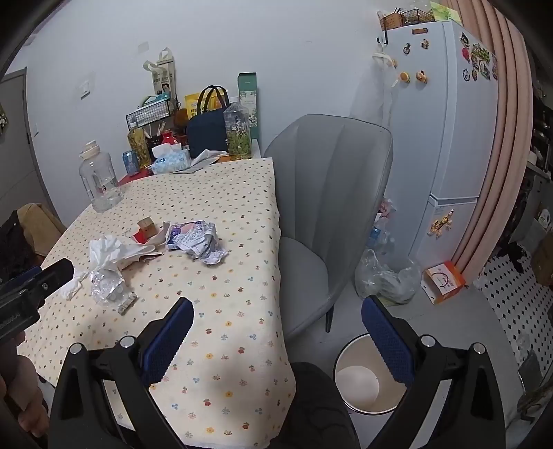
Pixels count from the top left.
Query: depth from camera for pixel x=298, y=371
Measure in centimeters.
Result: around 36 cm
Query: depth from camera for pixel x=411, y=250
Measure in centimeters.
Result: around 98 cm
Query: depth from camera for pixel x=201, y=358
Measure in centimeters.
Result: around 20 cm
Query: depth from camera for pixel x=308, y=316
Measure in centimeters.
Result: around 56 cm
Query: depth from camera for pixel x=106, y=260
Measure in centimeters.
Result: around 24 cm
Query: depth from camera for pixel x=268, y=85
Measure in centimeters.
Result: around 88 cm
